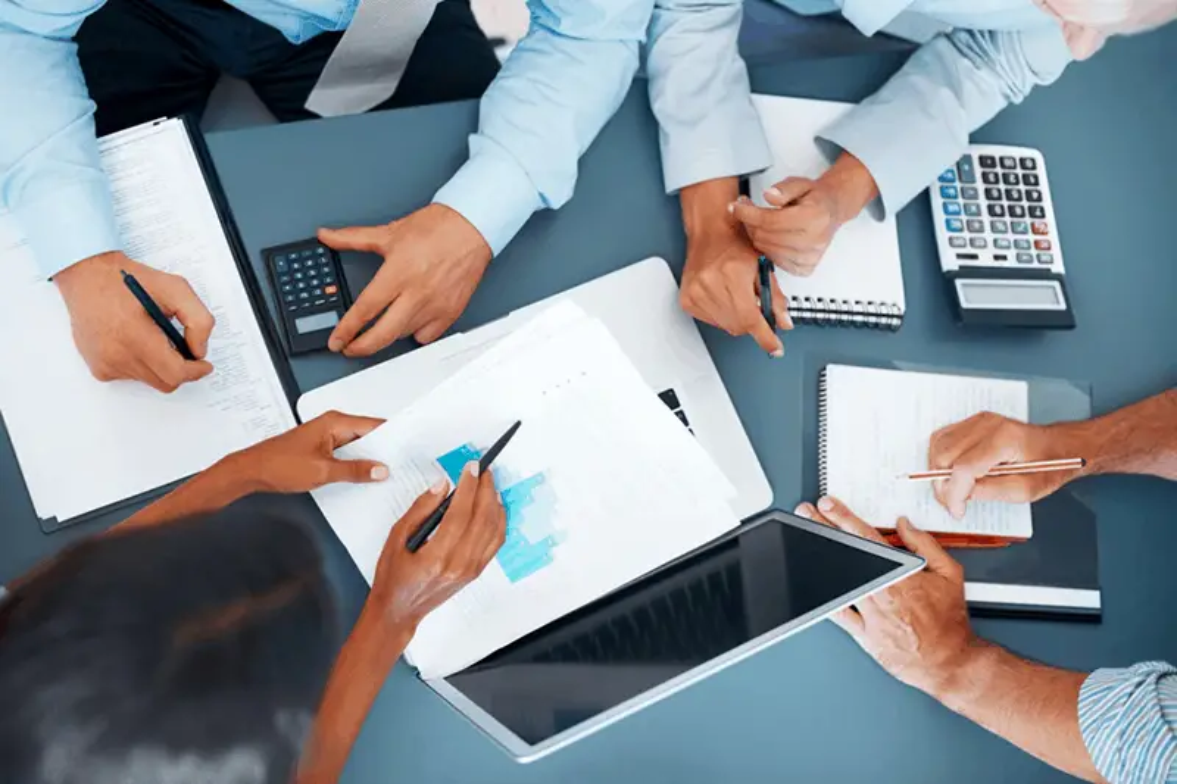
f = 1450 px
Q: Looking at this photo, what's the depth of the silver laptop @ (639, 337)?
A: 111.2 cm
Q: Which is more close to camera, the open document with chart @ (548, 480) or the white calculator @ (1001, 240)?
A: the open document with chart
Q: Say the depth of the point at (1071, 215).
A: 120.9 cm
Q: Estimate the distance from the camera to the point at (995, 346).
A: 116.7 cm
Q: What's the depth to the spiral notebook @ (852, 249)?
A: 115.9 cm
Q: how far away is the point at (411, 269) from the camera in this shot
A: 107.3 cm
